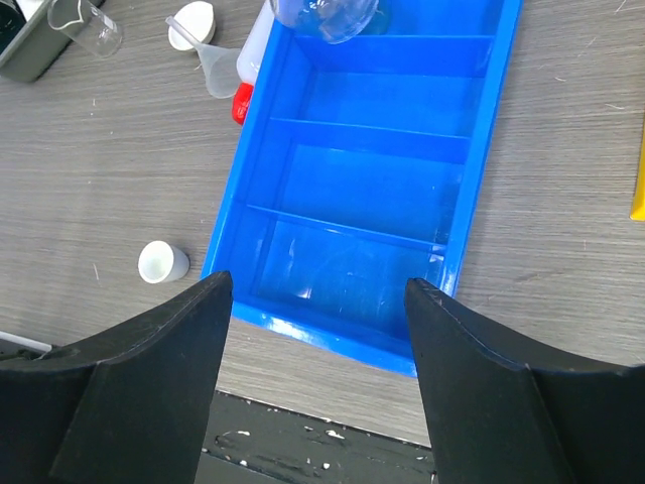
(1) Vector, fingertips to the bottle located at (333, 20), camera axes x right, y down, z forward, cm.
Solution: [0.9, -18.0, 13.9]
